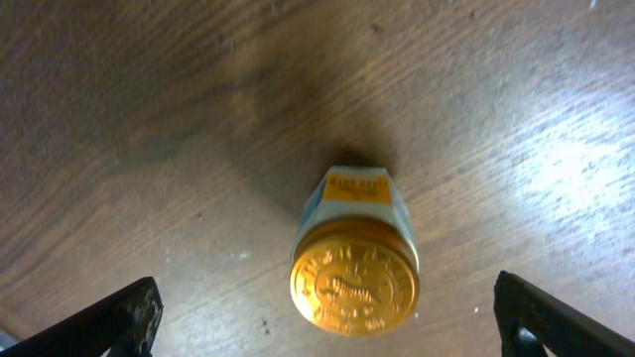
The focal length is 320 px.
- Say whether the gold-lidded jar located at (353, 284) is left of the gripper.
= No
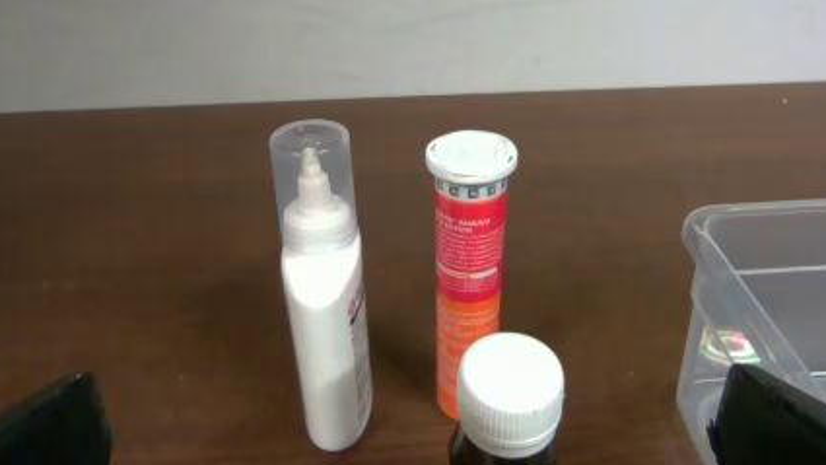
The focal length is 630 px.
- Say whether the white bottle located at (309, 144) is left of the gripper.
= Yes
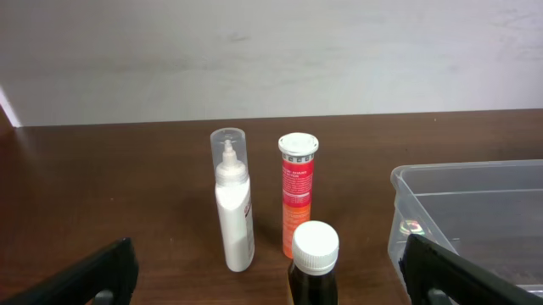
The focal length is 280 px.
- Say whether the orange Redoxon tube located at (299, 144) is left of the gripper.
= No
